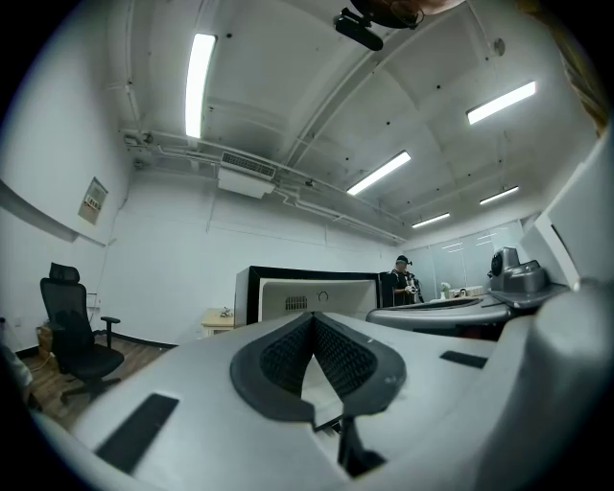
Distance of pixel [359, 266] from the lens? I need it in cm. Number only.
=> 377.7
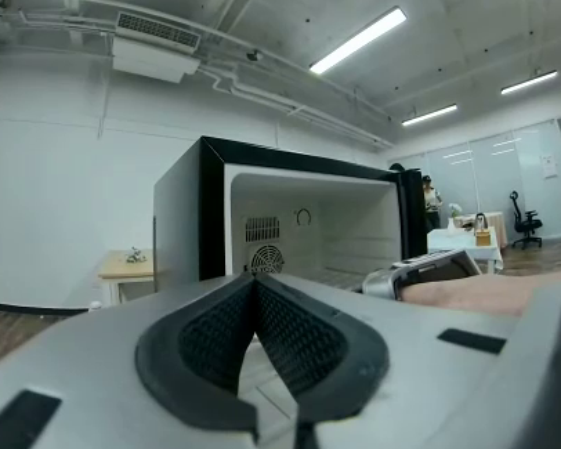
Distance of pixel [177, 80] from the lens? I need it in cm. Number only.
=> 186.5
